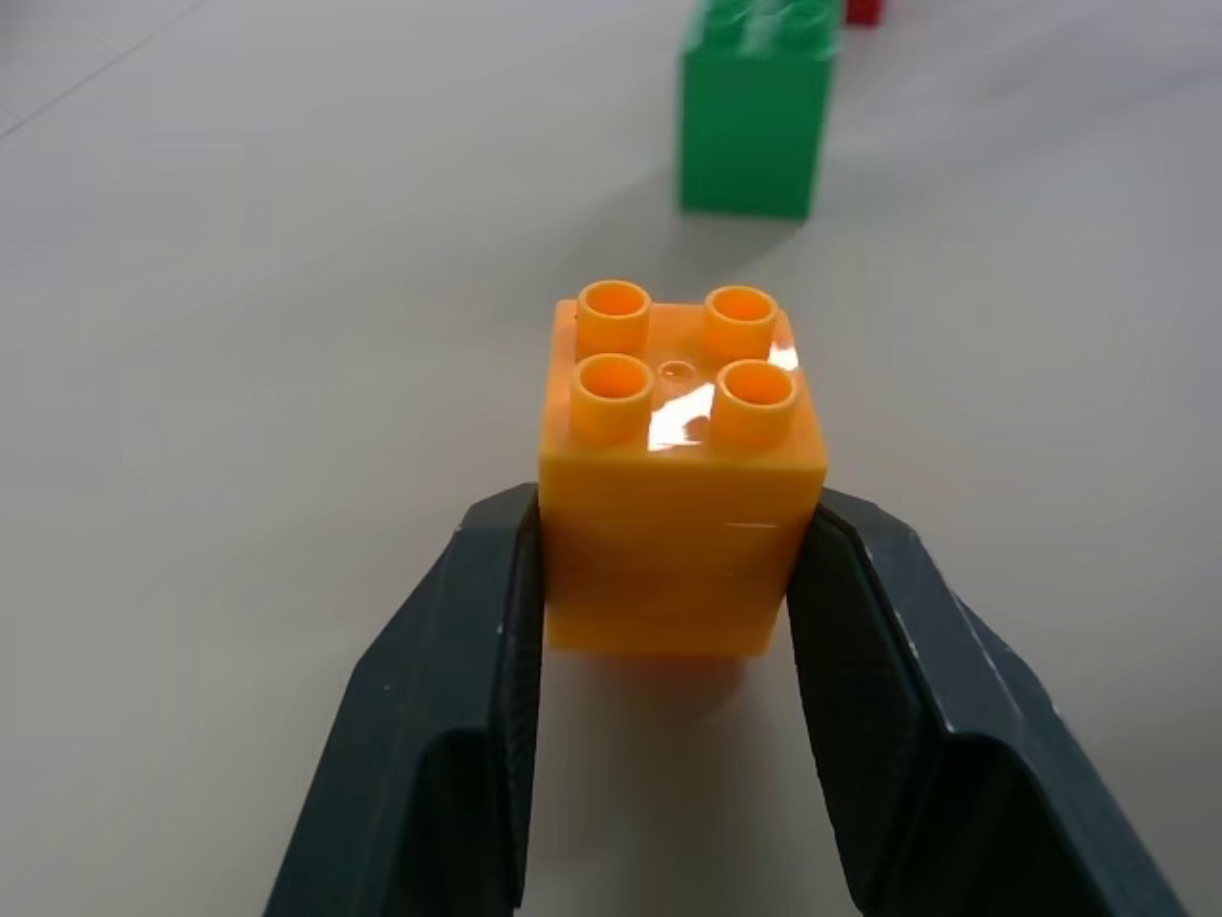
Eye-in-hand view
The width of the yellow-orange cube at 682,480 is 3.1 cm.
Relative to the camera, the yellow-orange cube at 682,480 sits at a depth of 8.3 cm.
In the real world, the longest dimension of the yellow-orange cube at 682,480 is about 4.7 cm.
